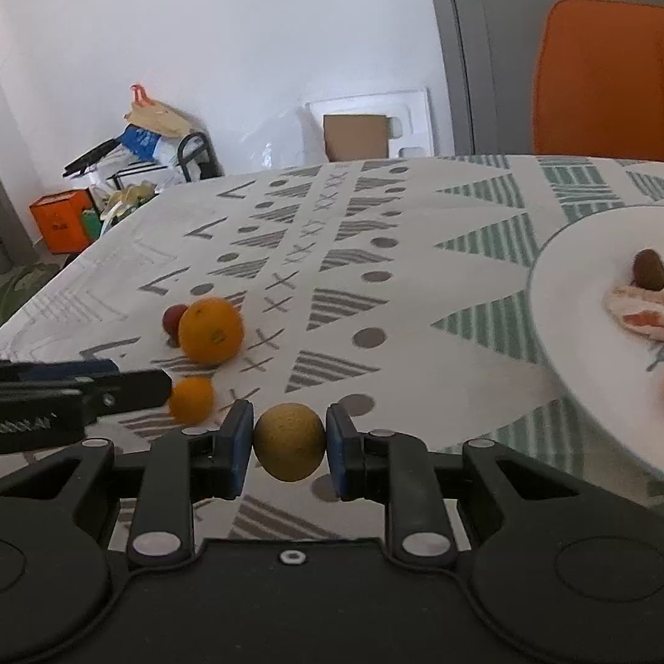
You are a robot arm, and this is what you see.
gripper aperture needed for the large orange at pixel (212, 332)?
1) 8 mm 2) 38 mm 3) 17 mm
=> 2
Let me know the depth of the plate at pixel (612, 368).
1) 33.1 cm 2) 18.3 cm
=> 2
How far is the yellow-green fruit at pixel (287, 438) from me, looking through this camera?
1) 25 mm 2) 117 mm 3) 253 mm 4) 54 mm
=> 2
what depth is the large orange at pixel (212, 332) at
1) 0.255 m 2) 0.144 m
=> 1
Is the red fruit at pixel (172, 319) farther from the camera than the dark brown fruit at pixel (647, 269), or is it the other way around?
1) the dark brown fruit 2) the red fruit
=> 2
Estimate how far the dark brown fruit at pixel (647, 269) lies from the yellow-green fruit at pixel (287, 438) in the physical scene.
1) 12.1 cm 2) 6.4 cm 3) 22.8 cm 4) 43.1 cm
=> 3
